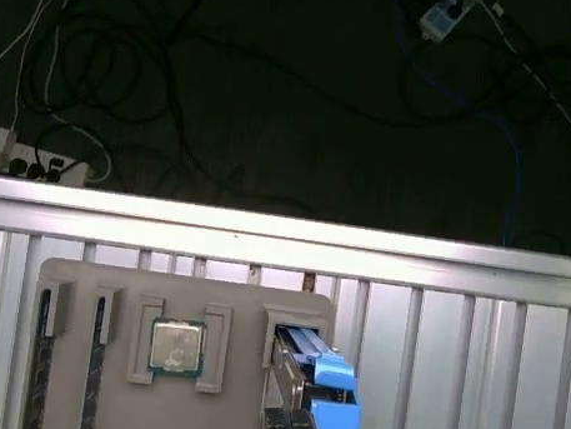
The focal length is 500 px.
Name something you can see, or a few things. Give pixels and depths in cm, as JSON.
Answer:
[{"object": "grey parts tray", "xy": [76, 283], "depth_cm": 33.6}, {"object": "ribbed metal table", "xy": [515, 345], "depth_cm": 36.7}, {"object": "disk", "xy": [335, 383], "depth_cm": 19.2}, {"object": "square processor chip", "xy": [176, 348], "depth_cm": 32.8}]

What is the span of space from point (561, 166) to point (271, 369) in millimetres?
1202

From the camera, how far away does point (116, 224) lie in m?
0.350

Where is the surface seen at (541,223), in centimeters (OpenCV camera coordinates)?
(63.6, 2.3, 124.9)

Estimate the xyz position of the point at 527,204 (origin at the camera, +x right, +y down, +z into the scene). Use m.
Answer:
(0.601, -0.024, 1.249)

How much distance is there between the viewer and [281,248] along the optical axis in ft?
1.176

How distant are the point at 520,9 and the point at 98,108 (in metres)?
1.067

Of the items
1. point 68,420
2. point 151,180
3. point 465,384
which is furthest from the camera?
point 151,180

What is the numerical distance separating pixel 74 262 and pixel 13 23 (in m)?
1.104

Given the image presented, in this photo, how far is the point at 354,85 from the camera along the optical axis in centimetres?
122.7

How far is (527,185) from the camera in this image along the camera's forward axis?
1.252 meters

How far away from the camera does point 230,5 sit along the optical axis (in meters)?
1.213

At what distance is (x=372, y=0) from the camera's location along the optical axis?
123.9 centimetres

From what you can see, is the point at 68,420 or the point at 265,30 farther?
the point at 265,30

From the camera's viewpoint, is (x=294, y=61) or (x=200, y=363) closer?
(x=200, y=363)

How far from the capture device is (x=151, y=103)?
1187 mm

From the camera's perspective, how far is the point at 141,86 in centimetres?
118.8

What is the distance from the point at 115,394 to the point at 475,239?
1073 millimetres
